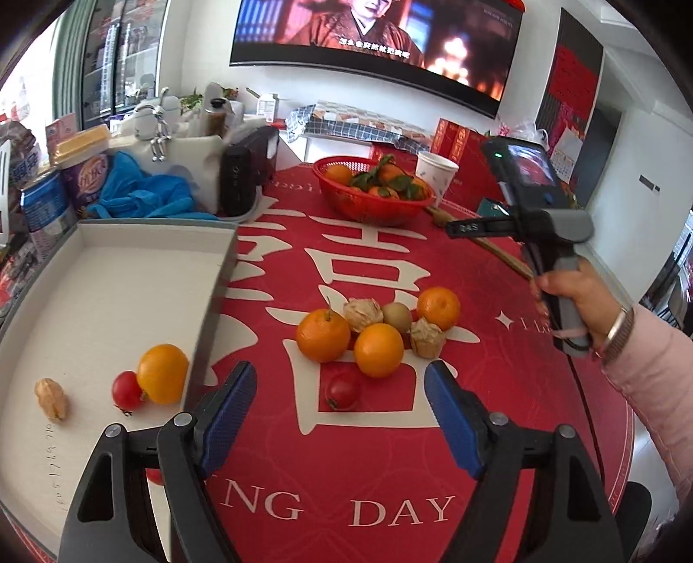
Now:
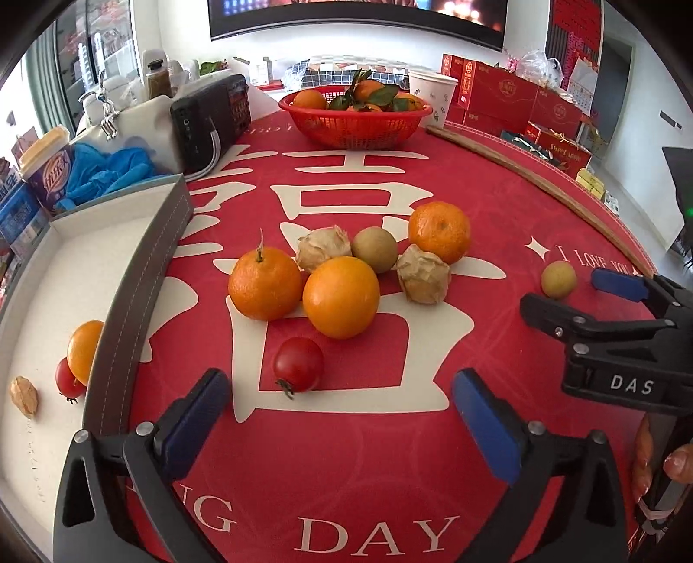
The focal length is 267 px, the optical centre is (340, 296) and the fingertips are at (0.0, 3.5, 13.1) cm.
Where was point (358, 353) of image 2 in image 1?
[384, 388]
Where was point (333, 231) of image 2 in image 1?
[371, 303]
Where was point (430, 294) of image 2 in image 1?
[432, 352]
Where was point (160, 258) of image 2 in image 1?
[218, 297]
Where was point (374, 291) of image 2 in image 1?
[401, 348]
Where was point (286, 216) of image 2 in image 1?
[323, 279]
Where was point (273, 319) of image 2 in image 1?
[326, 361]
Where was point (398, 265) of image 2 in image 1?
[412, 330]
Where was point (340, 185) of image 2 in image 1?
[361, 258]
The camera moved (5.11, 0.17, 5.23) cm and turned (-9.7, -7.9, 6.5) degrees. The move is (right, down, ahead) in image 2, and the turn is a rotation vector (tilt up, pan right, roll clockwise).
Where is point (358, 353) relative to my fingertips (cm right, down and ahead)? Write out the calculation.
Match in image 1: (384, 388)
Lens distortion: small
With the camera's turn undone = (384, 388) rotated by (9.7, 7.9, -6.5) degrees = (428, 335)
Shift in x = 428 - 358 = 70 px
Pixels from centre = 428 - 340 = 88 px
Depth = (focal length * move right - pixels from centre * move ahead) / shift = (267 * 5.11 - 88 * 5.23) / 70 = (1364.37 - 460.24) / 70 = 904.13 / 70 = 12.9 cm
Right of the camera = (x - centre x) * depth / focal length = (358 - 340) * 12.9 / 267 = 0.9 cm
Down from the camera = (y - centre y) * depth / focal length = (353 - 296) * 12.9 / 267 = 2.8 cm
From the fingertips = (right, down, depth) - fingertips = (0.9, 2.8, 12.9) - (0.0, 3.5, 13.1) = (0.9, -0.7, -0.2) cm
Is that point where the fingertips would close? yes
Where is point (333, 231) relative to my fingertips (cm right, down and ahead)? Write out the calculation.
Match in image 1: (371, 303)
Lens distortion: small
With the camera's turn undone = (371, 303) rotated by (9.7, 7.9, -6.5) degrees = (408, 251)
Shift in x = 408 - 333 = 75 px
Pixels from centre = 408 - 340 = 68 px
Depth = (focal length * move right - pixels from centre * move ahead) / shift = (267 * 5.11 - 68 * 5.23) / 75 = (1364.37 - 355.64) / 75 = 1008.73 / 75 = 13.4 cm
Right of the camera = (x - centre x) * depth / focal length = (333 - 340) * 13.4 / 267 = -0.4 cm
Down from the camera = (y - centre y) * depth / focal length = (231 - 296) * 13.4 / 267 = -3.3 cm
From the fingertips = (right, down, depth) - fingertips = (-0.4, -3.3, 13.4) - (0.0, 3.5, 13.1) = (-0.4, -6.8, 0.3) cm
Is that point where the fingertips would close? no
